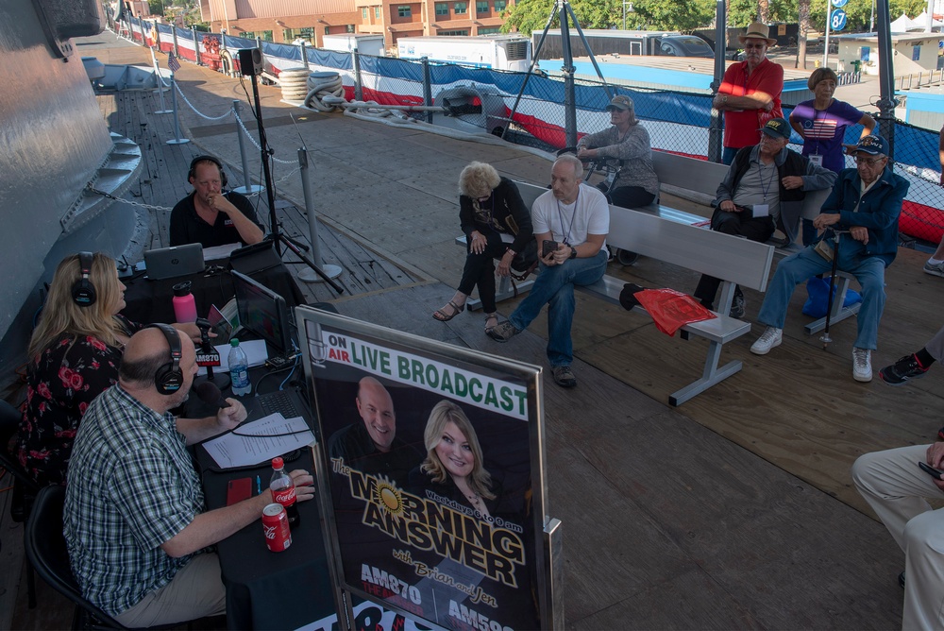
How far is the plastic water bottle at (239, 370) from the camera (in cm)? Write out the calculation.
Opposite edges: (234, 337), (243, 396)
True size ≈ 28.8 cm
Apparent size = sqrt((243 - 234)^2 + (396 - 337)^2) = 60 px
Focal length ≈ 710 px
Distance from the camera = focal length * true size / apparent size = 710 * 28.8 / 60 = 340.8 cm
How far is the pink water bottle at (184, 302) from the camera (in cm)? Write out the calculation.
Opposite edges: (180, 282), (187, 323)
True size ≈ 23.8 cm
Apparent size = sqrt((187 - 180)^2 + (323 - 282)^2) = 42 px
Distance from the camera = focal length * true size / apparent size = 710 * 23.8 / 42 = 402.3 cm
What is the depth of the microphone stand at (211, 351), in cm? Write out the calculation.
Opposite edges: (196, 320), (223, 391)
True size ≈ 38.9 cm
Apparent size = sqrt((223 - 196)^2 + (391 - 320)^2) = 76 px
Distance from the camera = focal length * true size / apparent size = 710 * 38.9 / 76 = 363.4 cm
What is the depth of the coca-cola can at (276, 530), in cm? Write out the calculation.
Opposite edges: (271, 503), (281, 551)
True size ≈ 16.8 cm
Apparent size = sqrt((281 - 271)^2 + (551 - 503)^2) = 49 px
Distance from the camera = focal length * true size / apparent size = 710 * 16.8 / 49 = 243.4 cm
